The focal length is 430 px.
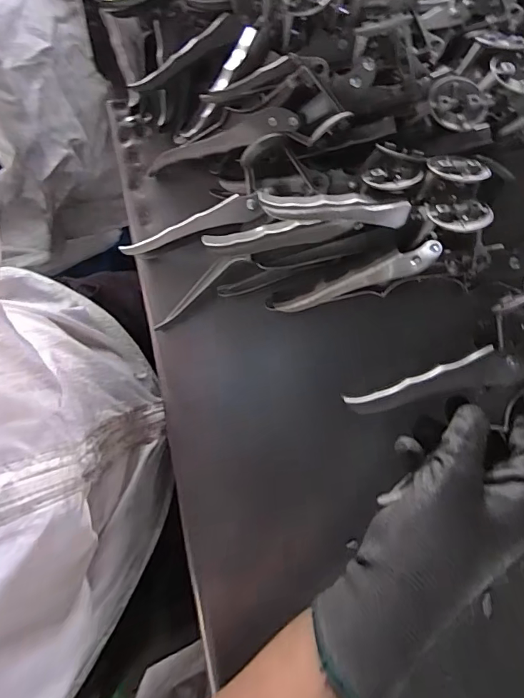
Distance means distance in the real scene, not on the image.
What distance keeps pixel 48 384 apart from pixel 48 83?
697 millimetres

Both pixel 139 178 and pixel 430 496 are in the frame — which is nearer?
pixel 430 496

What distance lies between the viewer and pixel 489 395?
283mm

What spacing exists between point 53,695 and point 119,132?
36.4 cm

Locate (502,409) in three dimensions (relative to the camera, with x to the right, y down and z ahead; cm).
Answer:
(16.0, 3.6, 28.0)

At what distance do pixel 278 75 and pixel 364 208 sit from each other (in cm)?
13.8

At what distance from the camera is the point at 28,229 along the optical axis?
781 millimetres

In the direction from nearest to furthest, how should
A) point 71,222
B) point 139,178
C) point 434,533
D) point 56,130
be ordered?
point 434,533, point 139,178, point 56,130, point 71,222

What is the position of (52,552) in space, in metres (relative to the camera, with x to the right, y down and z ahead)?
(-0.092, 0.086, 0.260)

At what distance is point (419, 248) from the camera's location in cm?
29.2

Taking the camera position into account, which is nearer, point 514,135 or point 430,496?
point 430,496

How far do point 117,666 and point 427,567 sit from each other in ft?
1.152

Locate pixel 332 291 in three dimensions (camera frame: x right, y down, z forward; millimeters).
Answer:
(56, -49, 327)

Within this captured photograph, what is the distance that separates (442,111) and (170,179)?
0.805ft

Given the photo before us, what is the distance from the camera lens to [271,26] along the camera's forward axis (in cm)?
31.7

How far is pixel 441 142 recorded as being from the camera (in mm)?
305

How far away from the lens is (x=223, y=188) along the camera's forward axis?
0.359 m

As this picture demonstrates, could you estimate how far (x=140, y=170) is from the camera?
0.383 metres

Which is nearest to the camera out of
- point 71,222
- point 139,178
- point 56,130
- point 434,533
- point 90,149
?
point 434,533

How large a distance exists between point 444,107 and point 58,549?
351 millimetres

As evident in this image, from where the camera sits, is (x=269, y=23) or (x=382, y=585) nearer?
(x=382, y=585)

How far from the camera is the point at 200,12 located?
0.355m

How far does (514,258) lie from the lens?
307 millimetres
